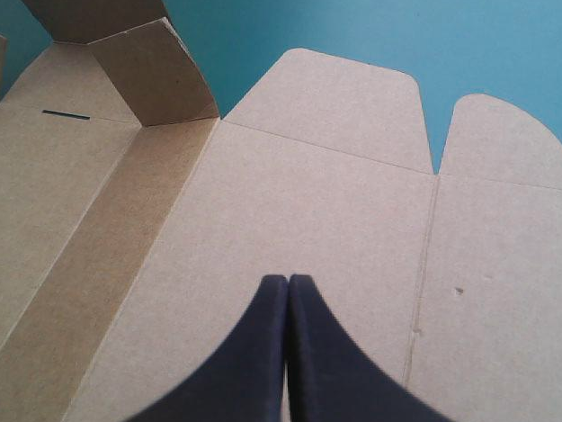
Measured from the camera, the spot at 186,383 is 7.2 centimeters away.
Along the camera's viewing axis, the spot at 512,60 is 40.0 centimeters out.
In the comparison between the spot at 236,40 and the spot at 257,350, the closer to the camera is the spot at 257,350.
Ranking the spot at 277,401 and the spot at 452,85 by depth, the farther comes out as the spot at 452,85.
